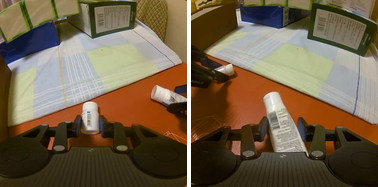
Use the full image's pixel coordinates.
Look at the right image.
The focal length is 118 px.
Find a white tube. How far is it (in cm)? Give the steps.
Position in the image: (278, 113)
Endpoints: (269, 132), (293, 121)
Apparent size = sqrt((293 - 269)**2 + (132 - 121)**2) = 26 px
Real size ~ 3.0 cm
Distance from the camera = focal length * real size / apparent size = 118 * 3.0 / 26 = 13.6 cm
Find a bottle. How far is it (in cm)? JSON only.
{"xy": [227, 69], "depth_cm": 22.1}
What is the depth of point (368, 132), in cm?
16.4
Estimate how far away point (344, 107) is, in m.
0.193
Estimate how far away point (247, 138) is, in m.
0.074
